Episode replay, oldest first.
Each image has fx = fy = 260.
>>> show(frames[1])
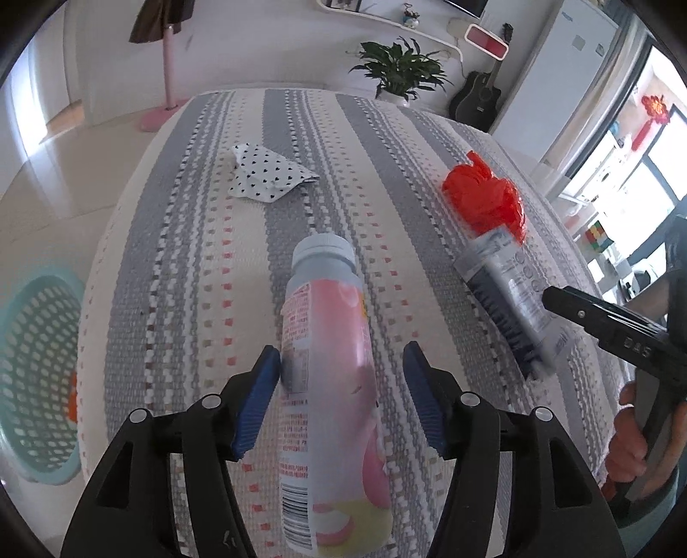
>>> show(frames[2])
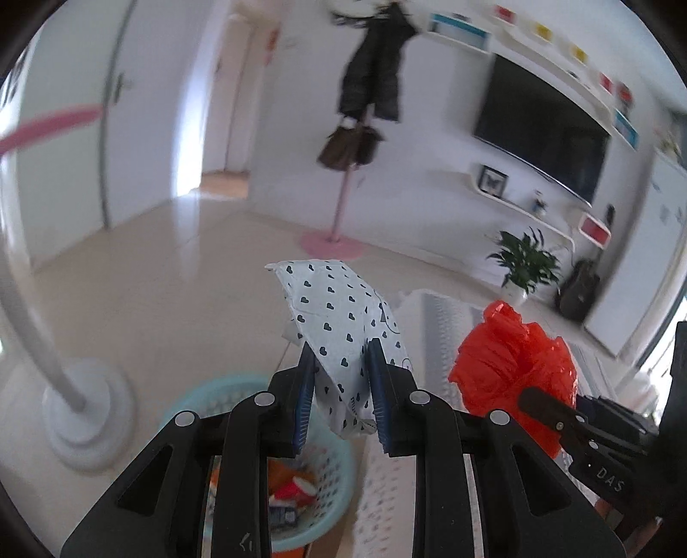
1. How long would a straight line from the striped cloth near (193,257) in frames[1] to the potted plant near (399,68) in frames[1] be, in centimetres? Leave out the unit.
142.4
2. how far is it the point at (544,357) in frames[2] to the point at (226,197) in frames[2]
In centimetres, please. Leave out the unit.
237.2
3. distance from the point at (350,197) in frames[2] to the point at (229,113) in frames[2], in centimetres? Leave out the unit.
220.9
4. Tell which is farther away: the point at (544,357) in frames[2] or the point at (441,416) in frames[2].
point at (544,357) in frames[2]
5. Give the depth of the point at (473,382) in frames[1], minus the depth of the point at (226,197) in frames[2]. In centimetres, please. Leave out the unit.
-189.0
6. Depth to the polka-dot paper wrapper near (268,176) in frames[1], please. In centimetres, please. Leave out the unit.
20.5
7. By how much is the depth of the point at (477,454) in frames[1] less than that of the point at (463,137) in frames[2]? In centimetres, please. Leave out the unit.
126.6
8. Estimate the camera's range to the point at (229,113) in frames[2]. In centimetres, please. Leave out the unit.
247.7
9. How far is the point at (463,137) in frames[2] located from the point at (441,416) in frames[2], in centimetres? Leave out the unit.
170.8
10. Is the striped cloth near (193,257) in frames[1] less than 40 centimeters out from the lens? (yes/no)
Yes
